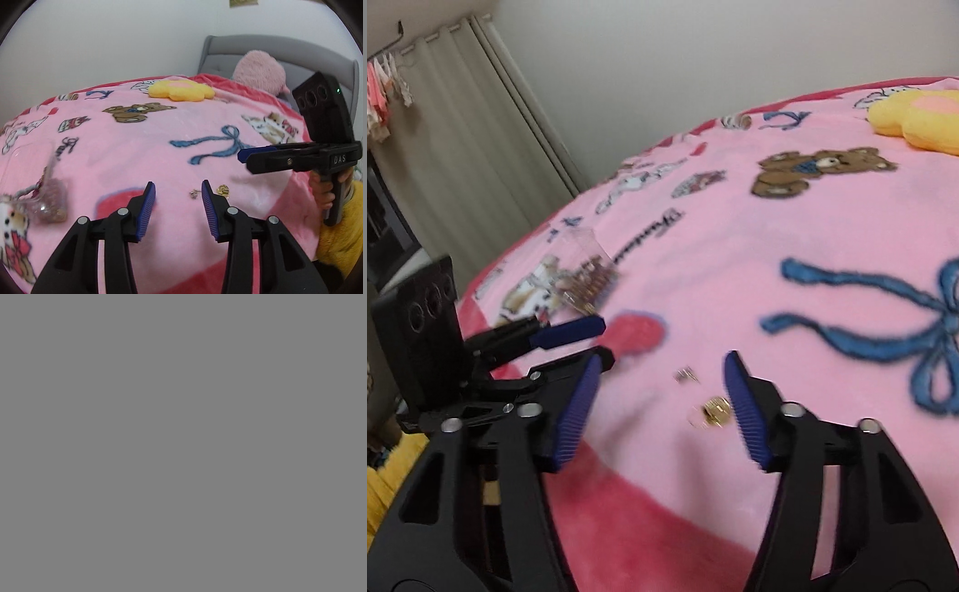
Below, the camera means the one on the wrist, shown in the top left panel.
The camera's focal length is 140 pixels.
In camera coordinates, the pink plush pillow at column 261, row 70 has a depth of 0.67 m.
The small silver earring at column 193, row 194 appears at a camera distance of 0.18 m.
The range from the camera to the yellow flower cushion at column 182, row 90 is 0.54 m.
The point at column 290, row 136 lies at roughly 0.35 m from the camera.
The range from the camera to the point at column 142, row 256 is 0.11 m.
